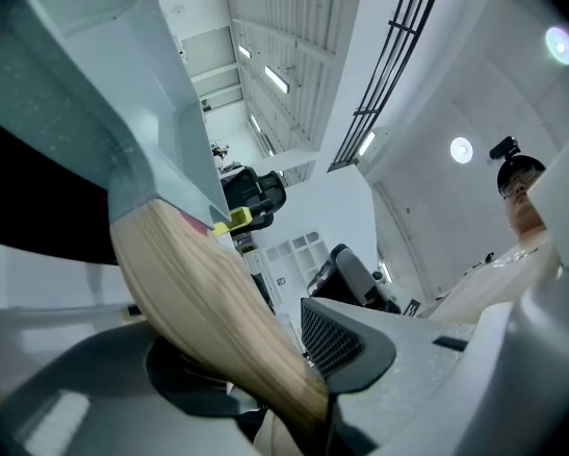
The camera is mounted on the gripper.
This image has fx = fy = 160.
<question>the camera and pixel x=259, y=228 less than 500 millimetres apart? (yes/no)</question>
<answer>no</answer>
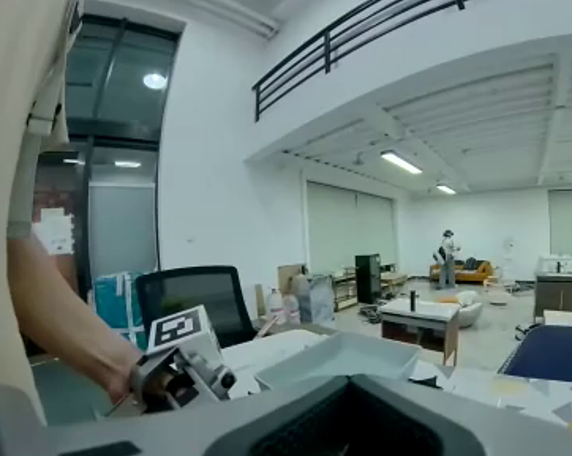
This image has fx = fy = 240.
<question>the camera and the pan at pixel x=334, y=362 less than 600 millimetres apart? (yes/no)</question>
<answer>yes</answer>
